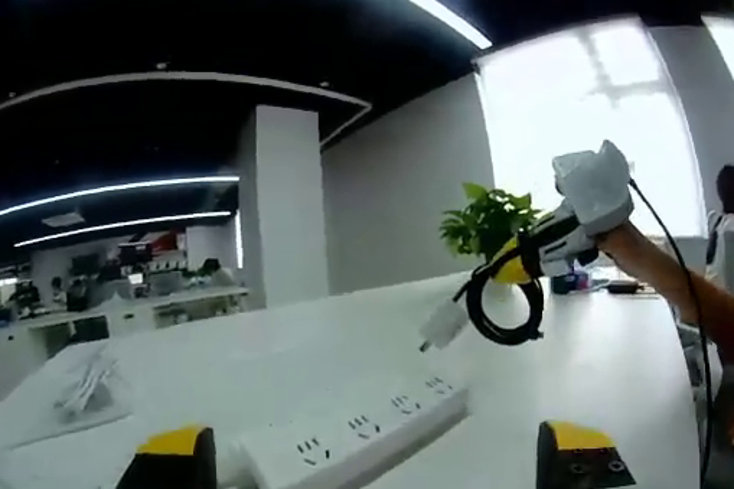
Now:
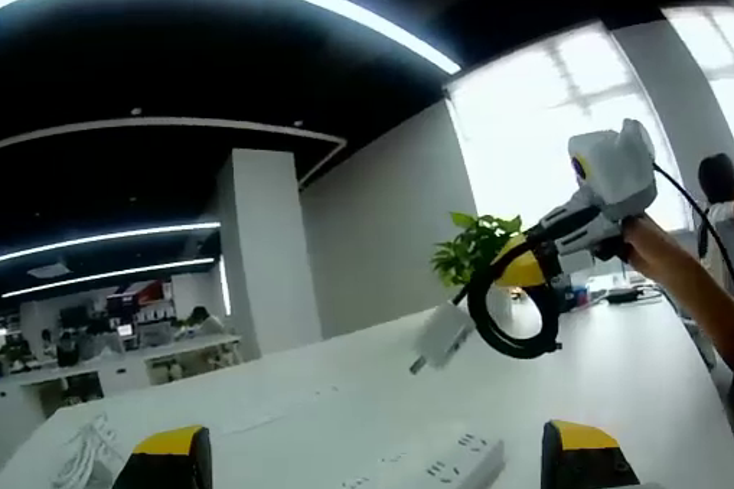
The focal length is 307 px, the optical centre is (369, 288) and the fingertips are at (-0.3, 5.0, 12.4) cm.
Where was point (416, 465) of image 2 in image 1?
[382, 395]
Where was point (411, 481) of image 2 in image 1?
[375, 407]
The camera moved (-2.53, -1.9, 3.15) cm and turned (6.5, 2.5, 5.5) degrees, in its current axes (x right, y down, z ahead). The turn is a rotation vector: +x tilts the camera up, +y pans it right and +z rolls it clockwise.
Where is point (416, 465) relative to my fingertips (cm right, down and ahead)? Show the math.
Same point in image 1: (382, 395)
Lens distortion: too large to triangulate
Depth by eye ≈ 20.7 cm
Right of the camera ≈ 3.6 cm
Down from the camera ≈ 13.6 cm
Offset = (right, down, depth) - fingertips = (3.6, 13.6, 20.7) - (-0.3, 5.0, 12.4) = (3.9, 8.6, 8.3) cm
Would closing now pinch that exact spot? no
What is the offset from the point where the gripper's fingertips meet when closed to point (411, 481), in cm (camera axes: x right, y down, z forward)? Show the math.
Same point in image 1: (375, 407)
Lens distortion: too large to triangulate
Depth by eye ≈ 18.9 cm
Right of the camera ≈ 3.1 cm
Down from the camera ≈ 13.9 cm
Offset = (right, down, depth) - fingertips = (3.1, 13.9, 18.9) - (-0.3, 5.0, 12.4) = (3.4, 8.9, 6.5) cm
Would closing now pinch that exact spot? no
